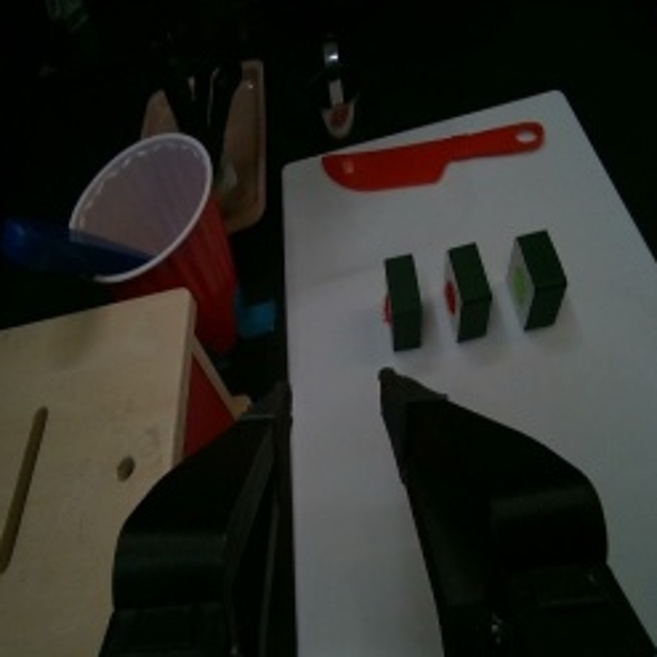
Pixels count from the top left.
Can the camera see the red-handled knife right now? Yep.
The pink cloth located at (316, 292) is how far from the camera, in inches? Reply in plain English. I can't spot any pink cloth.
